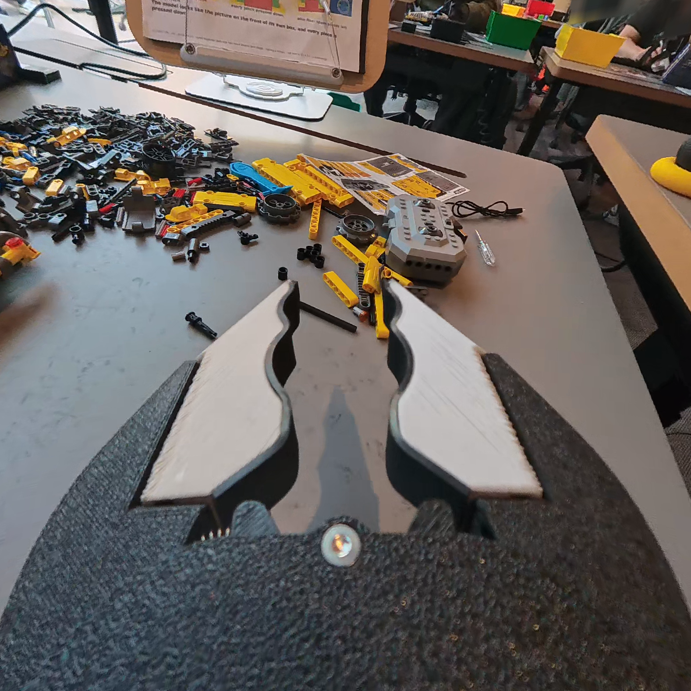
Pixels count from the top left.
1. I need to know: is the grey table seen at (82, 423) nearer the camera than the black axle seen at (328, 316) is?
yes
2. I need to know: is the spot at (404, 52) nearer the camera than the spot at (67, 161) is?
no
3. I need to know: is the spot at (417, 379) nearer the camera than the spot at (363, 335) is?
yes
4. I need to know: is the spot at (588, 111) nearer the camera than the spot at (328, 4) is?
no
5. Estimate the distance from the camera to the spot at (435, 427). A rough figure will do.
It's 77mm away.
